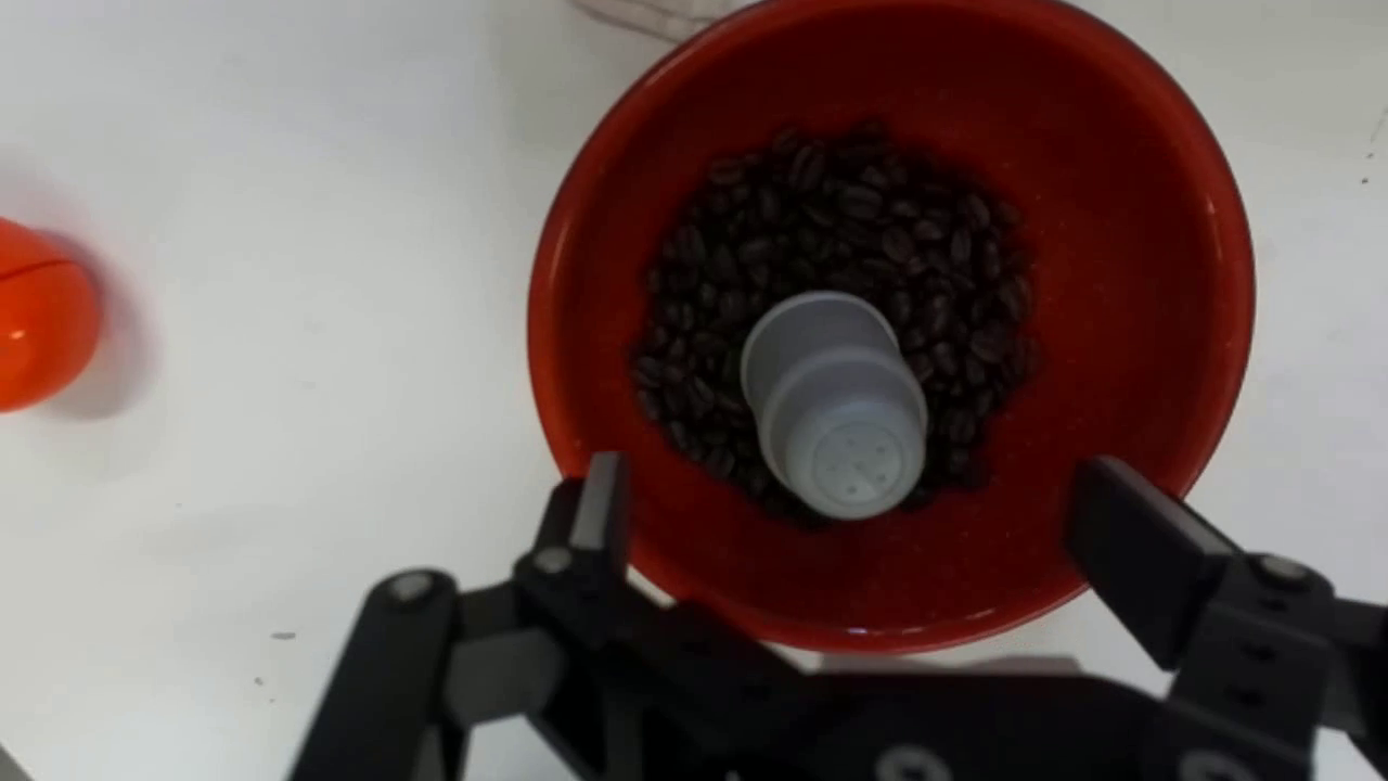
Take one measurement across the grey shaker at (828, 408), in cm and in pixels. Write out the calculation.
Real span ≈ 3.9 cm
Endpoints: (758, 444), (910, 368)
Span in pixels = √((910 − 758)² + (444 − 368)²) = 170 px
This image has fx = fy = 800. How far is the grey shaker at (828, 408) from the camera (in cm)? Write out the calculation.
Distance = focal length × real span ÷ span in pixels = 800 × 3.9 ÷ 170 = 18.4 cm
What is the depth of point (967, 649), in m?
0.28
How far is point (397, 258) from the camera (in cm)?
24.7
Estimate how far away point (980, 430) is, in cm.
23.5
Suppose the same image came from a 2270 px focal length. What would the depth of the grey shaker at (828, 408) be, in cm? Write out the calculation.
Distance = focal length × real span ÷ span in pixels = 2270 × 3.9 ÷ 170 = 52.1 cm
